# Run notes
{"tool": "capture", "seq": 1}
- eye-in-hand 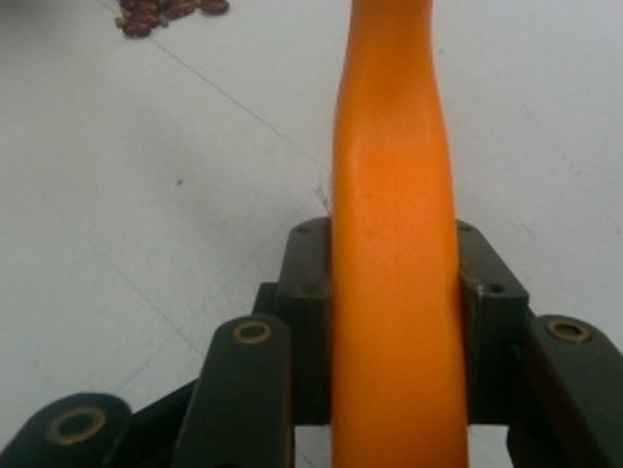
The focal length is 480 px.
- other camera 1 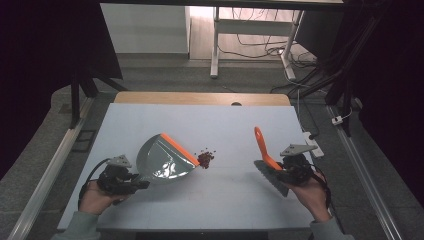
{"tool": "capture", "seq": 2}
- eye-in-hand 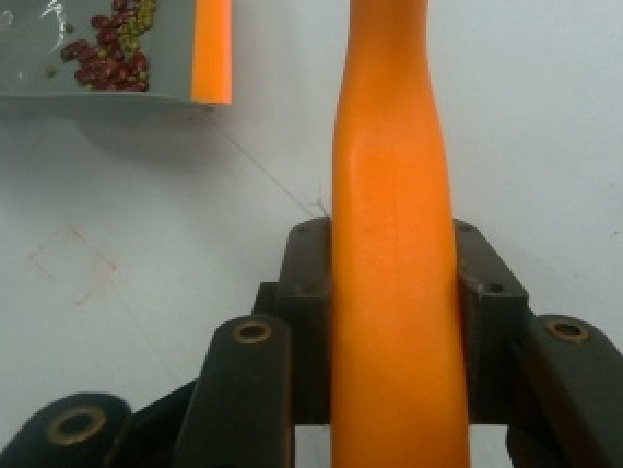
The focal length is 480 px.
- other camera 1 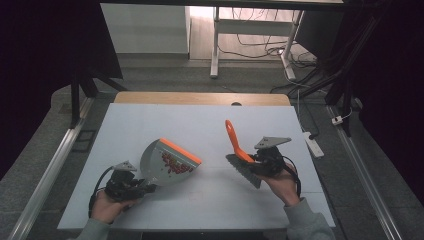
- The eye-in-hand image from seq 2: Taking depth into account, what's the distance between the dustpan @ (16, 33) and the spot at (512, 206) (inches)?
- roughly 11.8 in
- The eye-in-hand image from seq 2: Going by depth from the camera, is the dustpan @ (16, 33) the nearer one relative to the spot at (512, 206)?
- nope
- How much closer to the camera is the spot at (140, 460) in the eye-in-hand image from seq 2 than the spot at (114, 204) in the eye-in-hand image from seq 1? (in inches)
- 6.0 in
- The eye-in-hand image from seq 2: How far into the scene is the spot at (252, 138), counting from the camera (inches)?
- roughly 10.3 in
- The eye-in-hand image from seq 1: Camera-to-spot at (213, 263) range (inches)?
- roughly 7.9 in
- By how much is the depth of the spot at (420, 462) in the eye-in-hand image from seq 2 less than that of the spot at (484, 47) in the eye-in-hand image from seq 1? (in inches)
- 6.5 in
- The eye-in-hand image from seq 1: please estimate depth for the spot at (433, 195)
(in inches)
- roughly 3.4 in
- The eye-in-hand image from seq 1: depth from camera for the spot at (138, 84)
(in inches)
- roughly 9.4 in
